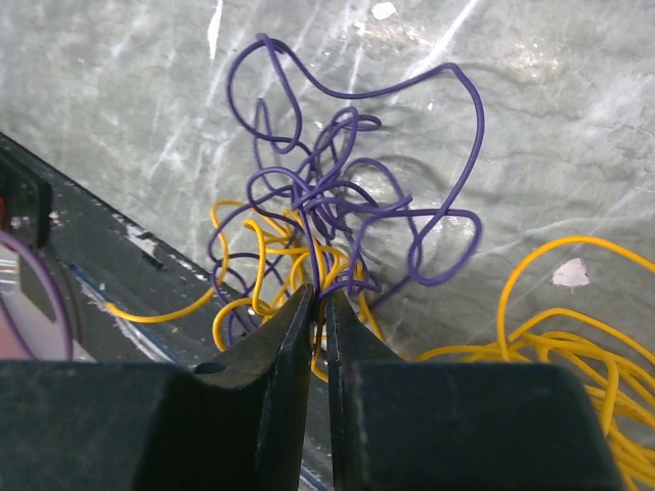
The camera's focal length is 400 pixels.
**Question:** Is the point at 397,177 nearer than 30 cm to the camera or not? Format: JSON
**Answer:** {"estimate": true}

**Question:** How far back from the lens is the point at 295,341? (Unit: centimetres) Round it. Format: JSON
**Answer:** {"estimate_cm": 10}

**Question:** Assess if the point at 286,398 is at a larger distance from the camera than the point at 187,17. Format: JSON
**Answer:** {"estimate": false}

**Question:** Which of the point at 124,122 and the point at 340,215 is the camera farther from? Format: JSON
**Answer:** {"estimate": "point at 124,122"}

**Question:** What's the depth to the point at 426,127? (Unit: centimetres) Round it. Format: JSON
**Answer:** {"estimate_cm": 14}

